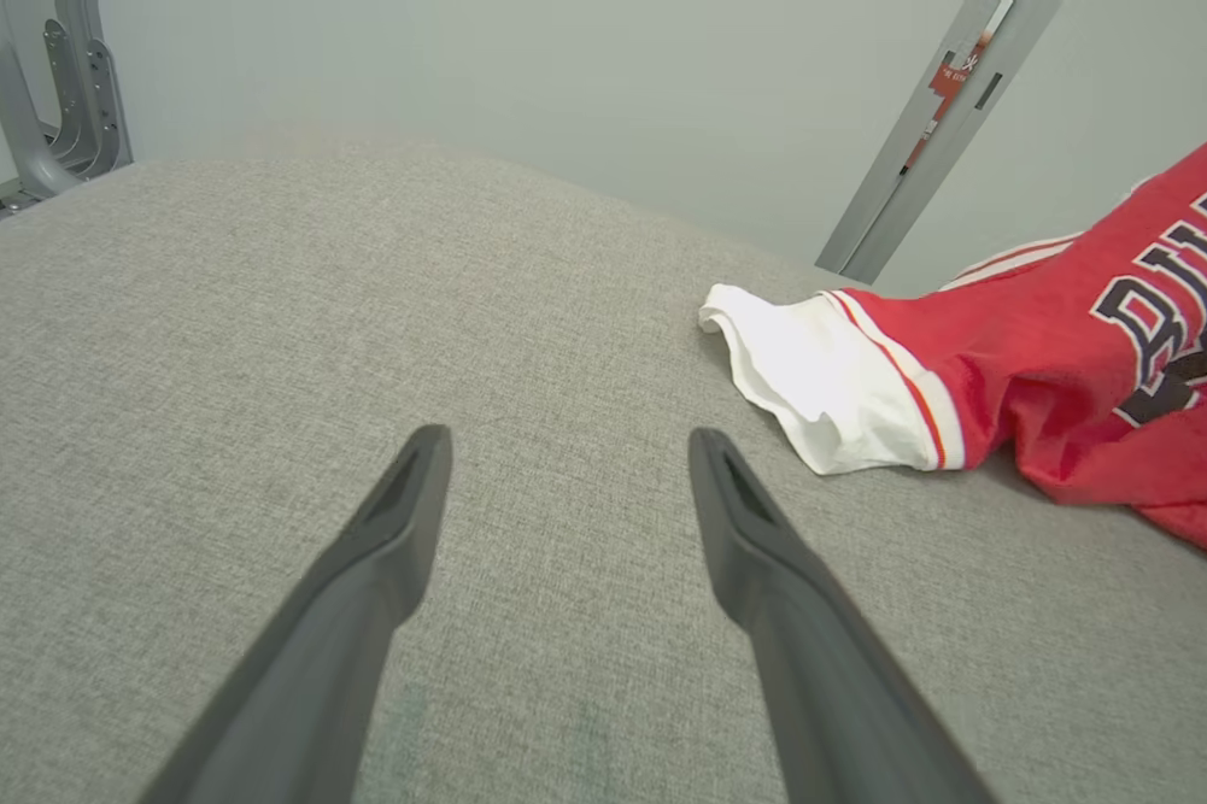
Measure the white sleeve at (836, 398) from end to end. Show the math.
True size ≈ 10.7 cm
Opposite edges: (734, 287), (897, 465)
Size in pixels = √((897 - 734)² + (465 - 287)²) = 241 px
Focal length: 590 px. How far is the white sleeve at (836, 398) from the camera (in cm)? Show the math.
Distance = focal length × true size / size in pixels = 590 × 10.7 / 241 = 26.2 cm
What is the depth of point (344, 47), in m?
0.687
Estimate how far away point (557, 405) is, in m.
0.230
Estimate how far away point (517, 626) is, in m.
0.167
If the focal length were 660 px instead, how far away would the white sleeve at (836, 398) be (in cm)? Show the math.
Distance = focal length × true size / size in pixels = 660 × 10.7 / 241 = 29.3 cm
